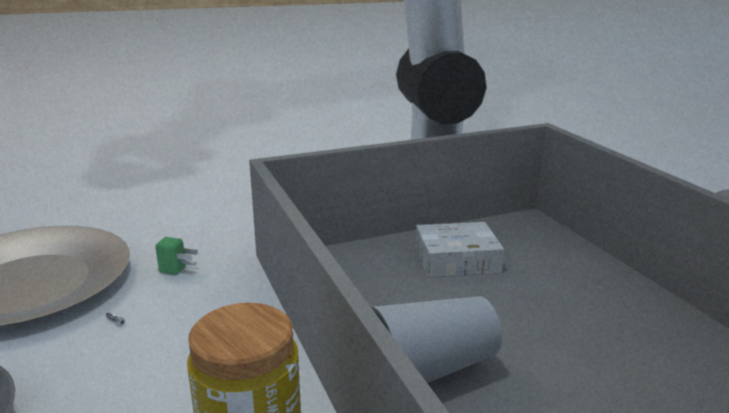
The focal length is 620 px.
greater camera distance (the box at (458, 249), the jar at (244, 361)) ... box
the plug at (174, 255)/the cup at (444, 333) closer to camera ... cup
further back: the point at (374, 263) or the point at (719, 332) ... point at (374, 263)
